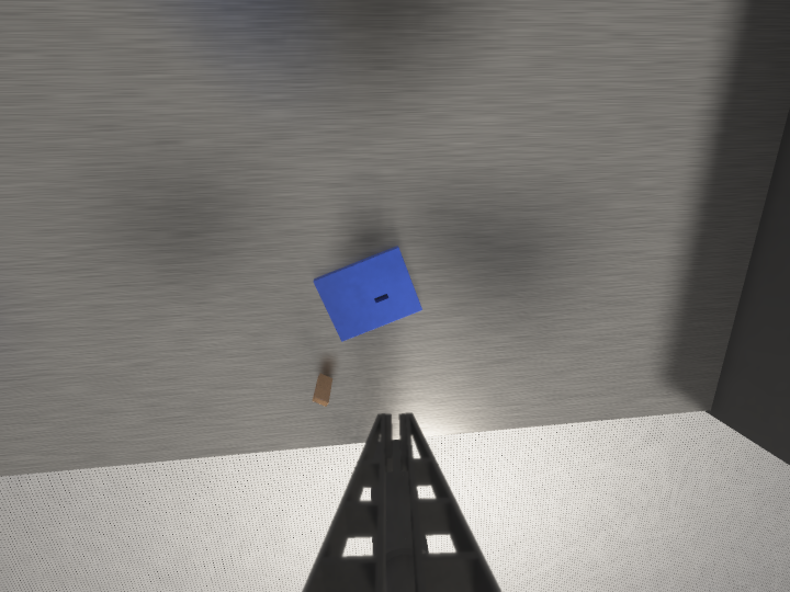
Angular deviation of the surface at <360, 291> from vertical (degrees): 90°
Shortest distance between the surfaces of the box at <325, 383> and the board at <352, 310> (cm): 5.6 centimeters
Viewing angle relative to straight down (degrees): 17°
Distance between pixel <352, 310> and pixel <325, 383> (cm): 10.0 centimeters
